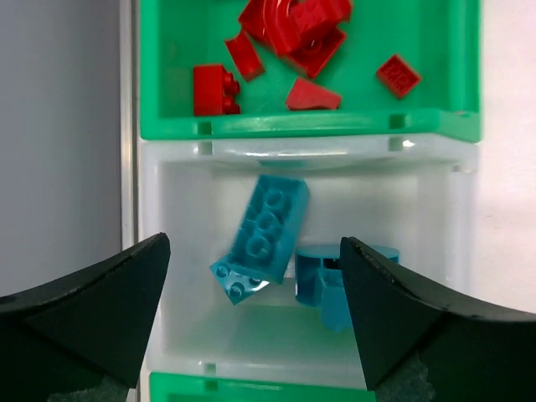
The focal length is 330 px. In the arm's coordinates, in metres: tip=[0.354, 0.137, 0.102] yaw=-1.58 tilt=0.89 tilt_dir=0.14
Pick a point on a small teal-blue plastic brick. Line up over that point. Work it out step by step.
Small teal-blue plastic brick: pixel (266, 236)
Going straight down, the gripper lands at: (272, 231)
Gap right in the picture ≈ -0.003 m
Gap up in the picture ≈ -0.003 m
Picture right, in the arm's axes = (cos(yaw), sin(yaw)) = (cos(-1.58), sin(-1.58)) = (-0.009, -1.000)
Picture up, in the arm's axes = (-sin(yaw), cos(yaw)) = (1.000, -0.009)
Move = gap right × picture right + gap up × picture up = -0.003 × (-0.009, -1.000) + (-0.003) × (1.000, -0.009) = (-0.003, 0.003) m
Goal = tip + move = (0.354, 0.137) + (-0.003, 0.003) = (0.351, 0.140) m
Distance to move = √((-0.003)² + 0.003²) = 0.004 m
Already lined up (within 0.02 m)? 0.004 < 0.02, so yes
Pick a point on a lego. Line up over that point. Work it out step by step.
Lego: pixel (243, 52)
Going straight down, the gripper lands at: (272, 231)
Gap right in the picture ≈ -0.024 m
Gap up in the picture ≈ 0.119 m
Picture right, in the arm's axes = (cos(yaw), sin(yaw)) = (cos(-1.58), sin(-1.58)) = (-0.009, -1.000)
Picture up, in the arm's axes = (-sin(yaw), cos(yaw)) = (1.000, -0.009)
Move = gap right × picture right + gap up × picture up = -0.024 × (-0.009, -1.000) + 0.119 × (1.000, -0.009) = (0.119, 0.023) m
Goal = tip + move = (0.354, 0.137) + (0.119, 0.023) = (0.473, 0.160) m
Distance to move = √(0.119² + 0.023²) = 0.121 m
Already lined up (within 0.02 m)? 0.121 ≥ 0.02, so no
